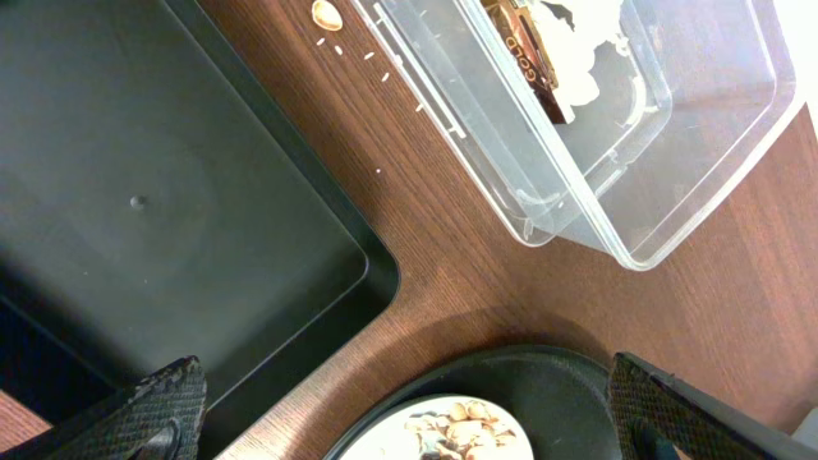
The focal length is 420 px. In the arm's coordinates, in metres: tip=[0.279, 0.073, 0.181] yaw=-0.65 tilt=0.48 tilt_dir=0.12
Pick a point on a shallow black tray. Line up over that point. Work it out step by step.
Shallow black tray: at (192, 247)
Spot straight below the gripper: (306, 245)
Offset right in the image ≈ -0.067 m
Offset up in the image ≈ 0.003 m
Image right, in the arm's axes = (cos(yaw), sin(yaw)) = (cos(-0.65), sin(-0.65)) = (0.796, -0.605)
Image up, in the arm's axes = (-sin(yaw), cos(yaw)) = (0.605, 0.796)
Move = offset right × image right + offset up × image up = -0.067 × (0.796, -0.605) + 0.003 × (0.605, 0.796) = (-0.052, 0.043) m
Target = tip + move = (0.279, 0.073) + (-0.052, 0.043) = (0.227, 0.116) m
Length of the move = √((-0.052)² + 0.043²) = 0.067 m
Lined up before moving (within 0.02 m)? 0.067 ≥ 0.02, so no
